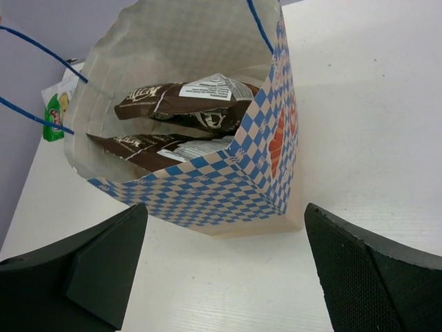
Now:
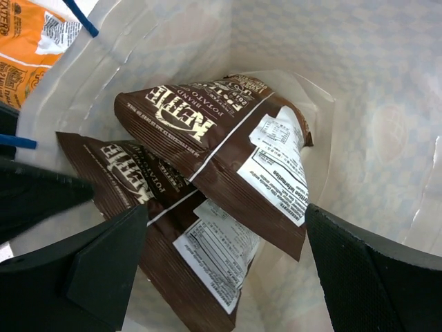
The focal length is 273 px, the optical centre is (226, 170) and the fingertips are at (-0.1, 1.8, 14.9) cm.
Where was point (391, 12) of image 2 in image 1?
out of view
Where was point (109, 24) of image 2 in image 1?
[93, 76]
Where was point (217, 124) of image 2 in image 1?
[163, 86]
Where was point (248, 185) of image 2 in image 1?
[186, 97]
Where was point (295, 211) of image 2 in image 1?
[222, 93]
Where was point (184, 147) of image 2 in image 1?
[149, 103]
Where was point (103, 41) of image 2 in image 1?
[93, 85]
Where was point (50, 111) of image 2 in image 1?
[78, 123]
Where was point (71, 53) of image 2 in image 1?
[78, 92]
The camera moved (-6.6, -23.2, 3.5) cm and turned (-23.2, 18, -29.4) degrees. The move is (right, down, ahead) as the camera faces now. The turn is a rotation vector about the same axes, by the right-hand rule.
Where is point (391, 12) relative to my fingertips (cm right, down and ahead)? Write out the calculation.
Same point in image 1: out of view, so can't triangulate
Depth ≈ 17.7 cm
Right of the camera ≈ 10.9 cm
Down from the camera ≈ -10.4 cm
From the fingertips = (right, down, depth) − fingertips = (10.9, -10.4, 17.7) − (-0.1, 1.8, 14.9) = (11.0, -12.2, 2.8) cm
Would closing now pinch that exact spot? no
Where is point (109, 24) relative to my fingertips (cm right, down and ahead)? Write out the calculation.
Same point in image 1: (93, 76)
Lens distortion: small
With the camera's turn undone = (93, 76) rotated by (23.2, -18, 29.4) degrees = (36, -260)
Shift in y = -260 − 24 = -284 px
Pixels from centre = -260 − 170 = -430 px
Depth = (focal length × move down − pixels from centre × move ahead) / shift = (273 × (-23.2) − (-430) × 3.5) / (-284) = (-6333.6 − (-1505)) / (-284) = -4828.6 / (-284) = 17.0 cm
Right of the camera ≈ -7.4 cm
Down from the camera ≈ -9.2 cm
From the fingertips = (right, down, depth) − fingertips = (-7.4, -9.2, 17.0) − (-0.1, 1.8, 14.9) = (-7.3, -11.0, 2.1) cm
Would closing now pinch that exact spot? no
